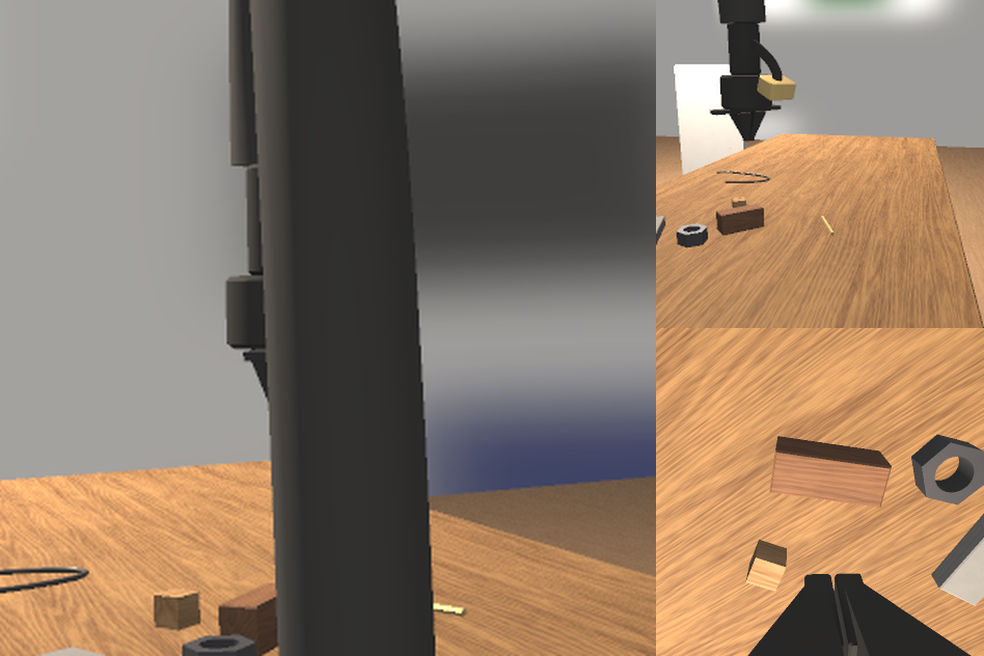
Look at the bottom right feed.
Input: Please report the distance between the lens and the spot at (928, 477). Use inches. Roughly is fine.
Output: 8
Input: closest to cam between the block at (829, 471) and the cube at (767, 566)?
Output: block
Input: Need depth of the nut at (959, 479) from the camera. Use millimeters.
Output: 227
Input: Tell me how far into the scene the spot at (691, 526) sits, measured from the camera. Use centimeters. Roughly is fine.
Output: 24
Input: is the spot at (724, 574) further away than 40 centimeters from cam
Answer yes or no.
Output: No.
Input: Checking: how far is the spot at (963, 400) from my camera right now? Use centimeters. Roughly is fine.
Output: 21
